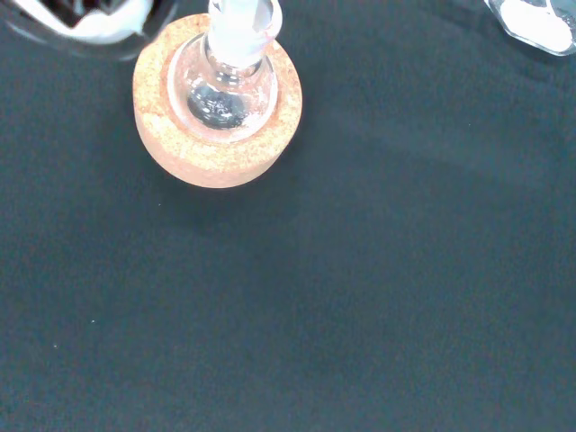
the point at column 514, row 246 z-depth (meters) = 0.31
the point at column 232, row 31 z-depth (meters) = 0.20
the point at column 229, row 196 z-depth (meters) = 0.28
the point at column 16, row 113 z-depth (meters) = 0.26
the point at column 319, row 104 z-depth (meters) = 0.30
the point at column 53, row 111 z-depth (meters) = 0.26
